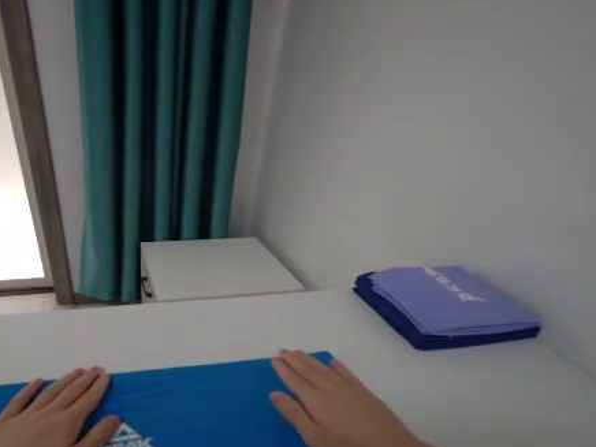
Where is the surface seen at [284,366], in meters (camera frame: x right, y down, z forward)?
(-0.014, 0.202, 0.445)

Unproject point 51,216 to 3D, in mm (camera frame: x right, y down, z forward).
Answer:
(-852, -40, 1366)

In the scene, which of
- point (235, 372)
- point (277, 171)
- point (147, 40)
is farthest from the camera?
point (277, 171)

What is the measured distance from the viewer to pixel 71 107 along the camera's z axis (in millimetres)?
1136

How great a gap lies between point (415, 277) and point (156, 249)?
3.289 feet

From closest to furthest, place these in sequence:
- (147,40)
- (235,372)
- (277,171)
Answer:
(235,372) → (147,40) → (277,171)

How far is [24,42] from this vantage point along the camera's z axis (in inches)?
41.39

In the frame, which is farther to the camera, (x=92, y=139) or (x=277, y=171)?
(x=277, y=171)

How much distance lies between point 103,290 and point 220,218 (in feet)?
1.888

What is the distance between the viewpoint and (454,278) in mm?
697

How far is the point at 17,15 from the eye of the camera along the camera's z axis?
40.17 inches

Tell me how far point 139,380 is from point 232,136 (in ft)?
3.383

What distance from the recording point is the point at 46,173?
4.176 feet

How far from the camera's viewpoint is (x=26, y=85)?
110.4 centimetres

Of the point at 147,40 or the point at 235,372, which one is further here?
the point at 147,40

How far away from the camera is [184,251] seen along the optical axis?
1465mm

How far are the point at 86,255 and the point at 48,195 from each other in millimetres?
300

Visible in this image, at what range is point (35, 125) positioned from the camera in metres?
1.162

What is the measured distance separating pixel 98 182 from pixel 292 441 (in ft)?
3.739

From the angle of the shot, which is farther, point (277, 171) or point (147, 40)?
point (277, 171)

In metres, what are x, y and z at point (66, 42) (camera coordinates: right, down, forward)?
(-0.581, -0.604, 1.041)

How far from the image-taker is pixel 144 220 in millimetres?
1366

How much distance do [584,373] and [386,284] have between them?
267 mm
